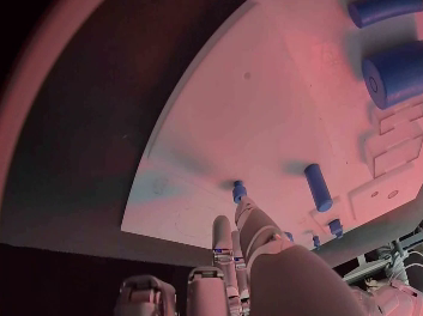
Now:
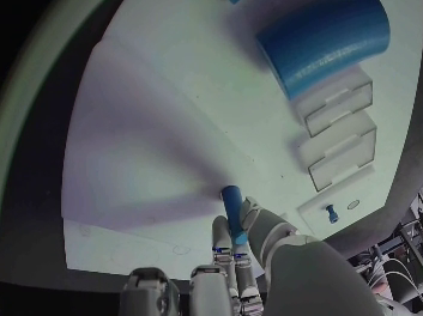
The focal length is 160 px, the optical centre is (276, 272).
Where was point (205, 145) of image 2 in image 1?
[302, 124]
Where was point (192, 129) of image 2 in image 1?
[297, 109]
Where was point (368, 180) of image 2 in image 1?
[407, 174]
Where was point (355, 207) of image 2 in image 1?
[393, 197]
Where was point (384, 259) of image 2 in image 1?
[404, 254]
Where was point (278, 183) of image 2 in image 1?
[343, 168]
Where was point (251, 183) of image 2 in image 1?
[326, 163]
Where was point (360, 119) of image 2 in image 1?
[413, 126]
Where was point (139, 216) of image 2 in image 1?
[220, 178]
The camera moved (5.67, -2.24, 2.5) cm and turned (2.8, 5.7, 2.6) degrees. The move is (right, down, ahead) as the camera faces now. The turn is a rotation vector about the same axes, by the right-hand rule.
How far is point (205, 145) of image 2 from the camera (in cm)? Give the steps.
Same point in image 1: (302, 124)
Lens distortion: too large to triangulate
Depth by eye ≈ 9.4 cm
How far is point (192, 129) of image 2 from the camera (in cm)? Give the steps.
Same point in image 1: (297, 109)
Lens distortion: too large to triangulate
Depth by eye ≈ 8.1 cm
